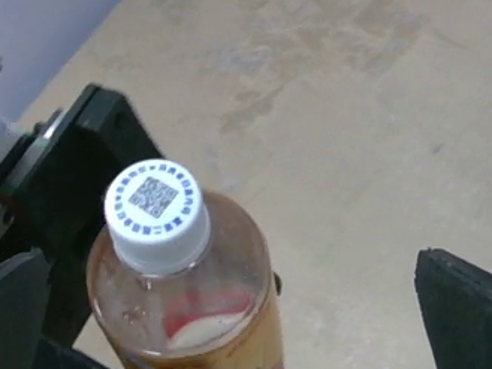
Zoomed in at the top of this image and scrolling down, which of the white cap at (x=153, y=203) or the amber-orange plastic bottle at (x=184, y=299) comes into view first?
the white cap

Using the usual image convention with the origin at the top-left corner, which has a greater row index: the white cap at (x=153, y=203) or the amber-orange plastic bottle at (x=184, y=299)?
the amber-orange plastic bottle

